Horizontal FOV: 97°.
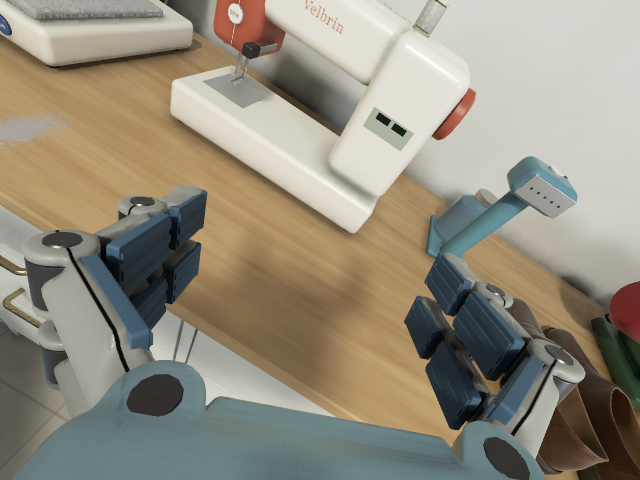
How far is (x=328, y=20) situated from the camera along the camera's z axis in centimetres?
35.7

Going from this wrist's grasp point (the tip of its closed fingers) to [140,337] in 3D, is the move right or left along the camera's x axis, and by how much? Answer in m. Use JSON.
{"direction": "left", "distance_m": 0.033}

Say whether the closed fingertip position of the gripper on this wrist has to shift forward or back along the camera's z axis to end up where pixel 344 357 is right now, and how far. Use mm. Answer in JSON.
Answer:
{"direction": "forward", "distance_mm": 209}

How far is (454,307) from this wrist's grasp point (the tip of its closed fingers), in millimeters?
68

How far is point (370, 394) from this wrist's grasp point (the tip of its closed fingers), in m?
0.268

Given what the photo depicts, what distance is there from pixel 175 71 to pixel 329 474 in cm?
72.8

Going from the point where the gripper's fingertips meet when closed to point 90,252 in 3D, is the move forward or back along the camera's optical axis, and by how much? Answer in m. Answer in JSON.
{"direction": "back", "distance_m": 0.075}

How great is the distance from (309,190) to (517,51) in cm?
49.5

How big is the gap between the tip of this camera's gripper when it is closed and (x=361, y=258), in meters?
0.342

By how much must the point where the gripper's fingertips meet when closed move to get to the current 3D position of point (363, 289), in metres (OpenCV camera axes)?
(0.069, 0.064, 0.293)

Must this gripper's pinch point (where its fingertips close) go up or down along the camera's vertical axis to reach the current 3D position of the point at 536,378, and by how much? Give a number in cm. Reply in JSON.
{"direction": "down", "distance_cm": 2.5}

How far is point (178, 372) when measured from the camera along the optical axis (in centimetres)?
5.0

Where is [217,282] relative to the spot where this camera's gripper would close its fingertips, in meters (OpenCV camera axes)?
(-0.122, 0.039, 0.197)

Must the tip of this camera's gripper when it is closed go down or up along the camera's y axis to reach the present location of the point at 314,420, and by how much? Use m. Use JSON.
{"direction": "down", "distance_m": 0.020}

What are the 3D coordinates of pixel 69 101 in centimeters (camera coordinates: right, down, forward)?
(-36.7, -20.3, 41.8)

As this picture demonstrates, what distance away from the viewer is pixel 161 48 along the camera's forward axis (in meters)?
0.585

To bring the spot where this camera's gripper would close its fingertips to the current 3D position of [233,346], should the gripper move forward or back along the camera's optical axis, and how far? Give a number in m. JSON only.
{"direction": "forward", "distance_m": 0.171}

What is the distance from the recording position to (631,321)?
1.684 feet

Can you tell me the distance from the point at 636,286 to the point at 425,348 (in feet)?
2.225

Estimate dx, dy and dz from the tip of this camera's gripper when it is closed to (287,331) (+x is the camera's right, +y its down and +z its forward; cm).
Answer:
(-3.7, 9.9, 19.8)
